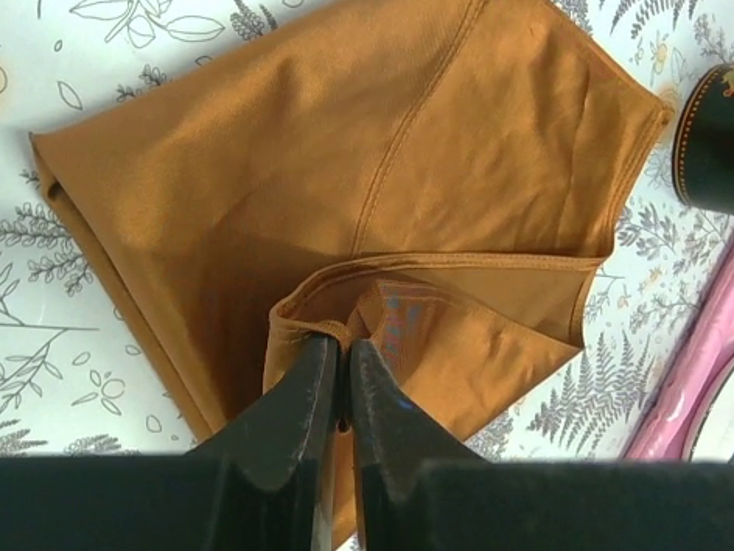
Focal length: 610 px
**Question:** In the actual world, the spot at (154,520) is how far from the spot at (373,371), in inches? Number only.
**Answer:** 3.3

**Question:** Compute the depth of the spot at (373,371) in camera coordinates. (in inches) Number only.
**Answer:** 4.6

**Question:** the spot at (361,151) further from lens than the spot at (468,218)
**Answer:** No

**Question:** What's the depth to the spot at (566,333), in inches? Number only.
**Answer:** 14.9

